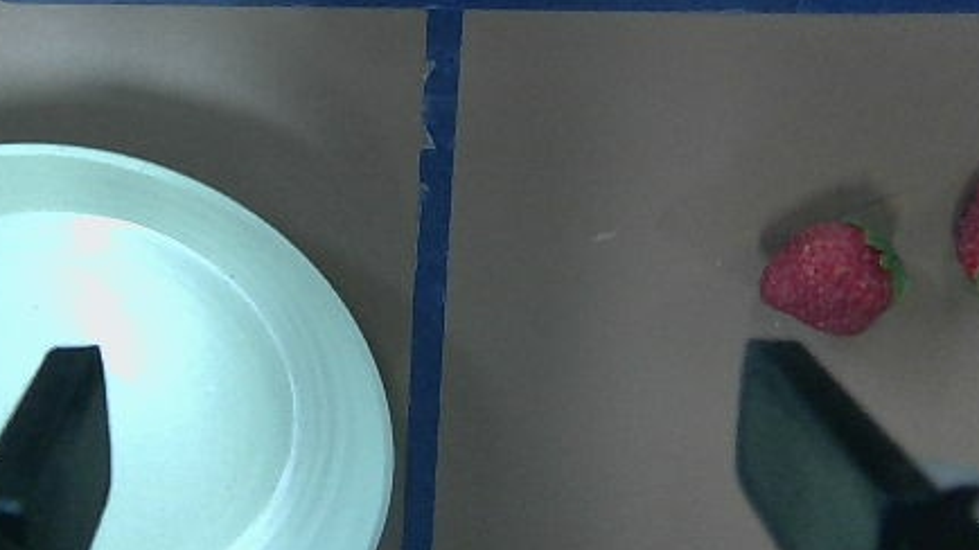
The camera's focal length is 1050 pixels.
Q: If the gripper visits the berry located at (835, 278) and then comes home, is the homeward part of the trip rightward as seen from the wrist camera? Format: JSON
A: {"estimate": "no"}
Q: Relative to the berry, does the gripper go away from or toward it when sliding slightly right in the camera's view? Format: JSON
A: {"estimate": "toward"}
